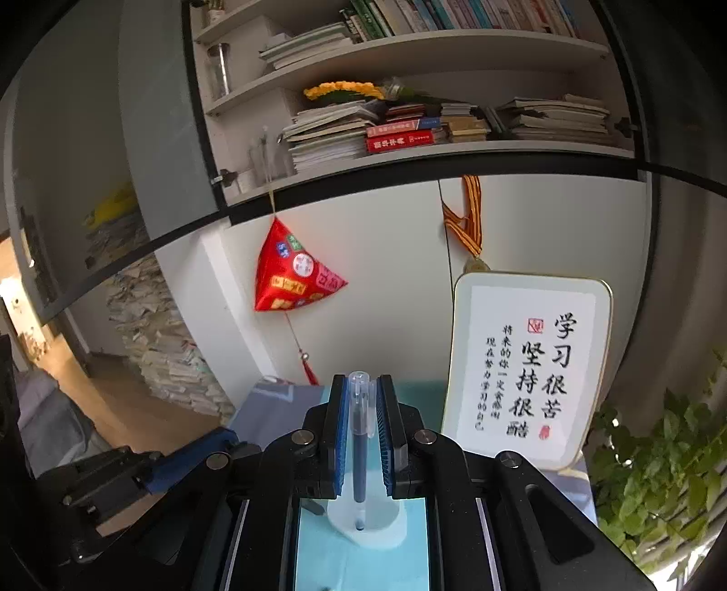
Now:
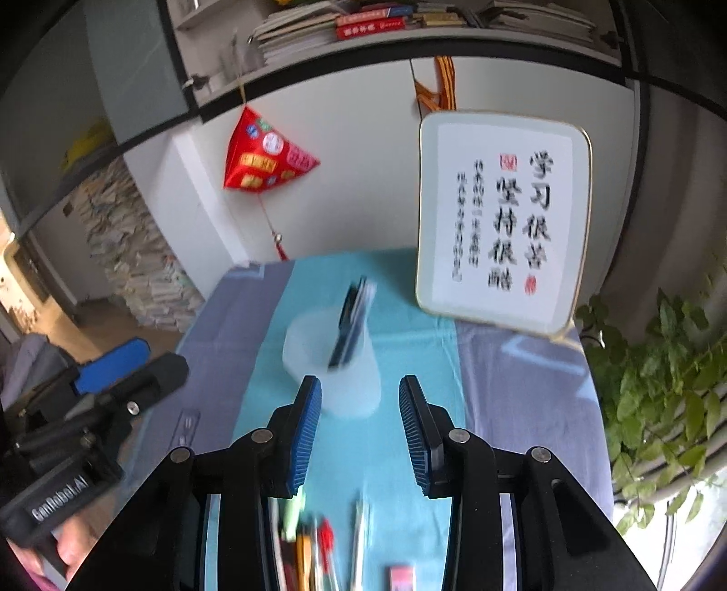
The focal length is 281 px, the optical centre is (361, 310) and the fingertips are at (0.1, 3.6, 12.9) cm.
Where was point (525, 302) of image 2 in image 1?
[538, 445]
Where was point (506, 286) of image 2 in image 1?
[522, 434]
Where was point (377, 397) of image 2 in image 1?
[403, 533]
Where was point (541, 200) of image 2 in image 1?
[562, 360]
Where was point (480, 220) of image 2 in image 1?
[505, 381]
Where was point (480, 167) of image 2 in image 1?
[509, 331]
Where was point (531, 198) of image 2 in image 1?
[552, 359]
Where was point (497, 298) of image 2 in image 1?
[513, 444]
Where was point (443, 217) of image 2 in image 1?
[471, 376]
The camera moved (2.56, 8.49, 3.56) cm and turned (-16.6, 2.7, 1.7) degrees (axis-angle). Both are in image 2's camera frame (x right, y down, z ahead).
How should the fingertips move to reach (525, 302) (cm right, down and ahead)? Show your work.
Match in image 1: (538, 445)
Lens distortion: too large to triangulate
Depth by eye ≈ 27.0 cm
Right of the camera ≈ 18.0 cm
Down from the camera ≈ -0.9 cm
From the fingertips = (right, down, depth) − fingertips = (18.0, -0.9, 27.0) − (0.1, 3.6, 12.9) = (17.9, -4.5, 14.1) cm
Between the fingers? no
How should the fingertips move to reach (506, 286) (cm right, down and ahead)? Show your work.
Match in image 1: (522, 434)
Lens distortion: too large to triangulate
Depth by eye ≈ 27.6 cm
Right of the camera ≈ 15.8 cm
Down from the camera ≈ -2.6 cm
From the fingertips = (right, down, depth) − fingertips = (15.8, -2.6, 27.6) − (0.1, 3.6, 12.9) = (15.7, -6.2, 14.7) cm
Between the fingers? no
